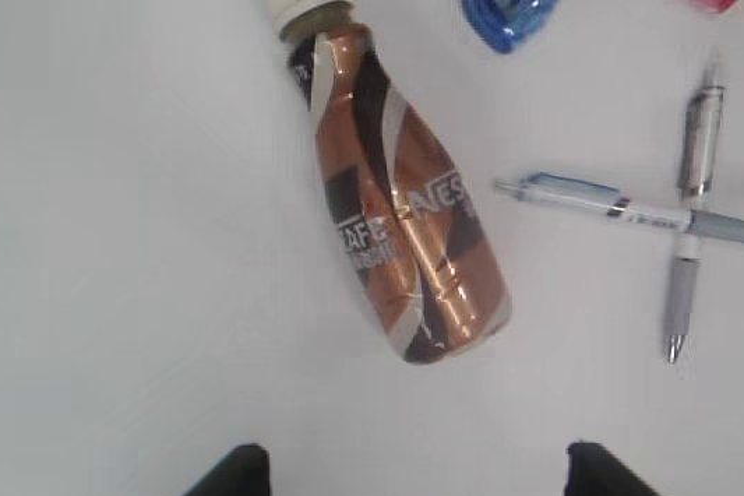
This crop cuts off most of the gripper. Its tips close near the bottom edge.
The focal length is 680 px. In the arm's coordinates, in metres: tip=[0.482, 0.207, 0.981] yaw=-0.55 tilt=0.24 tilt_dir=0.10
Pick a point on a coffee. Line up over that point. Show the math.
Coffee: pixel (405, 238)
Spot straight below the gripper: (329, 278)
Gap right in the image ≈ 0.027 m
Gap up in the image ≈ 0.026 m
Image right, in the arm's axes = (cos(yaw), sin(yaw)) = (cos(-0.55), sin(-0.55)) = (0.853, -0.523)
Image up, in the arm's axes = (-sin(yaw), cos(yaw)) = (0.523, 0.853)
Move = gap right × image right + gap up × image up = 0.027 × (0.853, -0.523) + 0.026 × (0.523, 0.853) = (0.037, 0.008) m
Target = tip + move = (0.482, 0.207) + (0.037, 0.008) = (0.519, 0.215) m
Length of the move = √(0.037² + 0.008²) = 0.038 m
Lined up before moving (within 0.02 m)? 0.038 ≥ 0.02, so no
